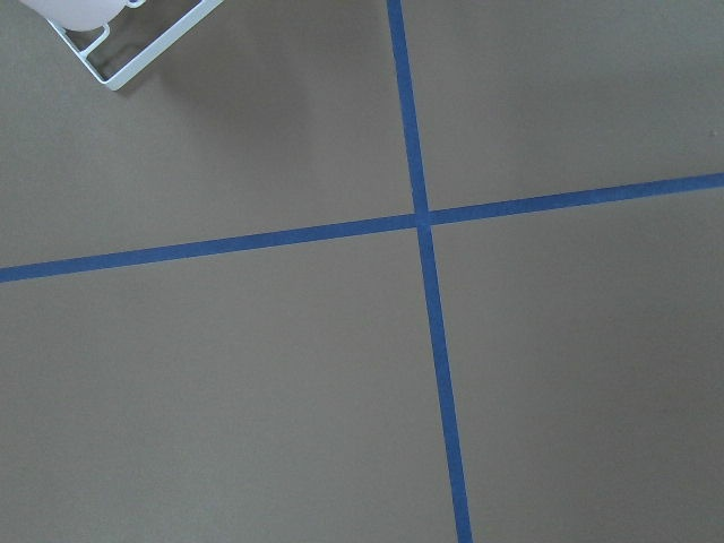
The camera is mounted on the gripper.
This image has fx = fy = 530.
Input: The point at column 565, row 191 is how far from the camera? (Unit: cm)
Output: 35.6 cm.
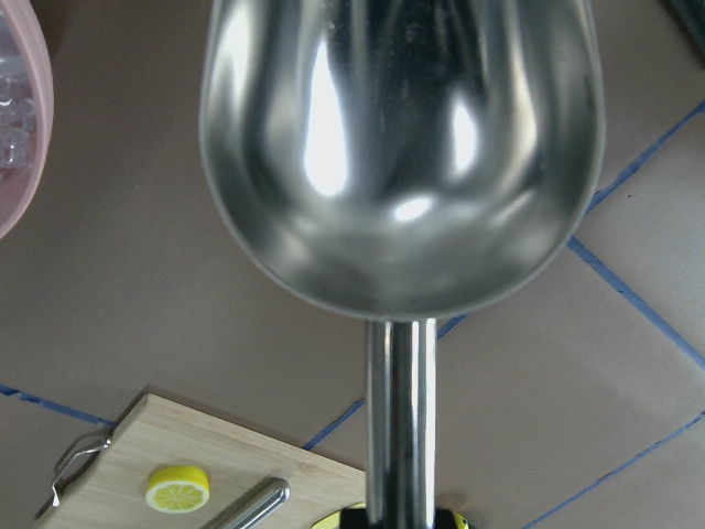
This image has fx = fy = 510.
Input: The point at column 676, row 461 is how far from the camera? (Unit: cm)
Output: 69.5 cm.
